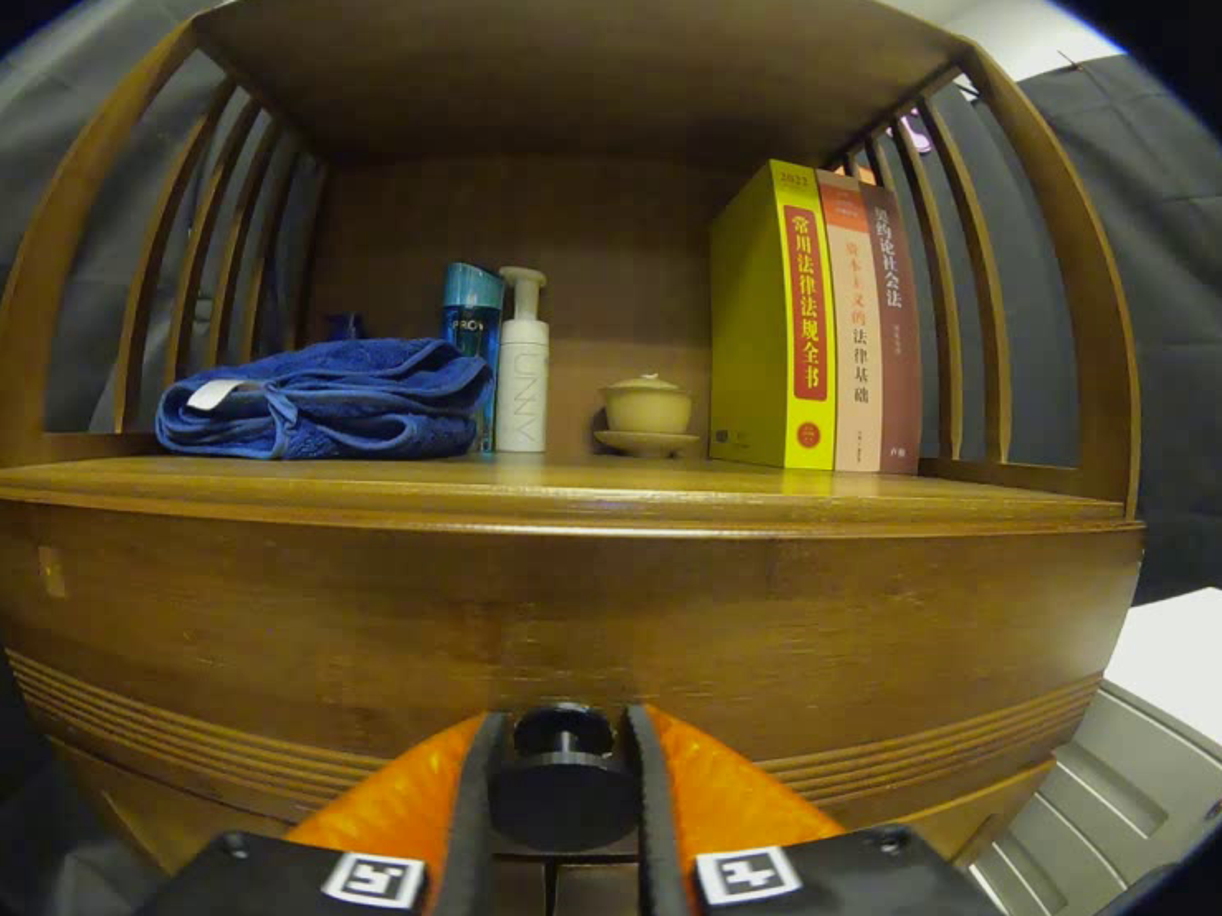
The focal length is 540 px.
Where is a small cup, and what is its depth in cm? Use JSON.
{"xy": [645, 402], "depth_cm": 42.3}
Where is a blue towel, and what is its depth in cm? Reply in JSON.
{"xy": [374, 397], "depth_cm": 24.9}
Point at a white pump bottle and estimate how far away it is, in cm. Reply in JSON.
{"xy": [521, 372], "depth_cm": 45.1}
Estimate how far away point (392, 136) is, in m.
0.403
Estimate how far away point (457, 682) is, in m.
0.149
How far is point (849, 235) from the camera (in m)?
0.318
